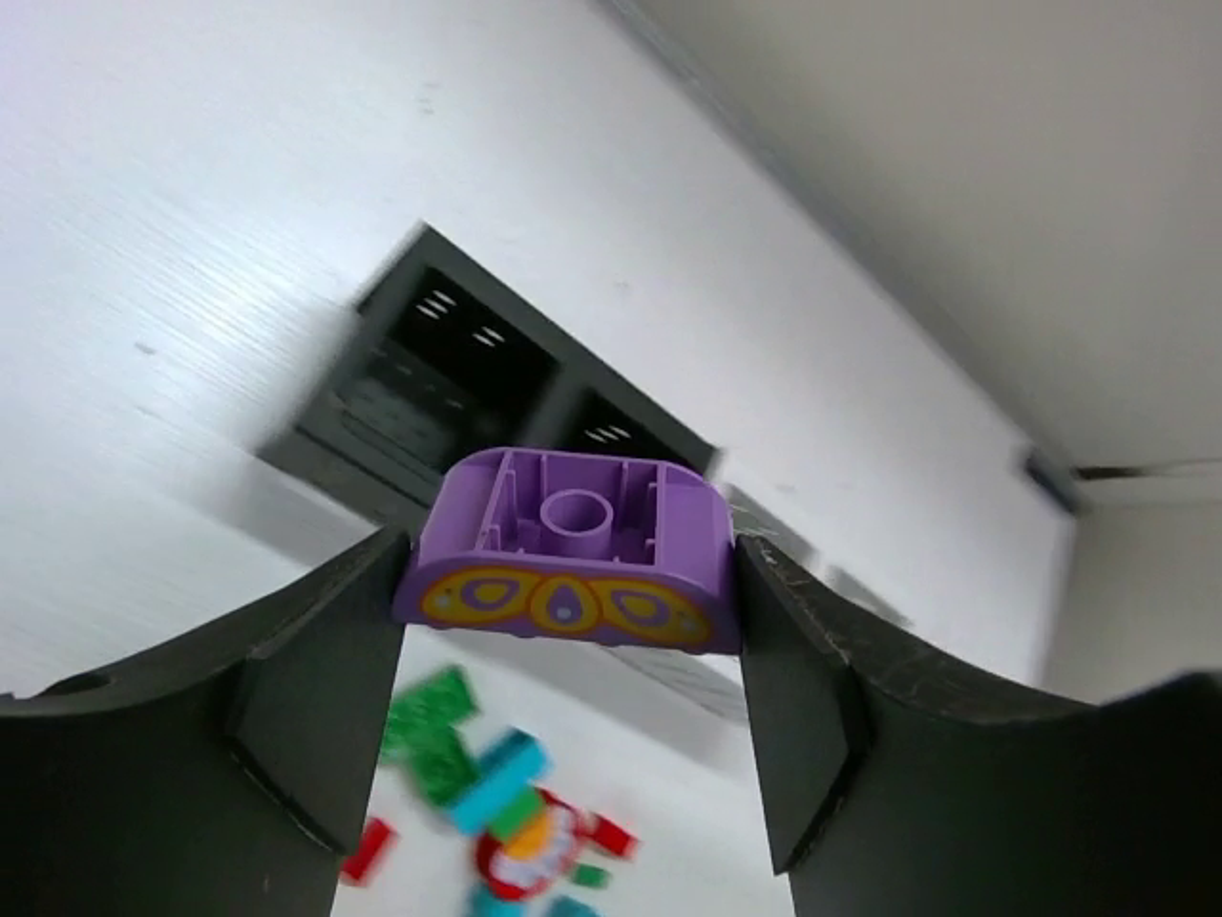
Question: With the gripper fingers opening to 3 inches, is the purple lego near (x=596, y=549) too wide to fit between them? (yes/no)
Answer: No.

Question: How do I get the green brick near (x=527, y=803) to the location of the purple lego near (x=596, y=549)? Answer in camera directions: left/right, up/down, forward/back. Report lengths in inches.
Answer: 1.6 inches right, then 7.2 inches up, then 11.9 inches back.

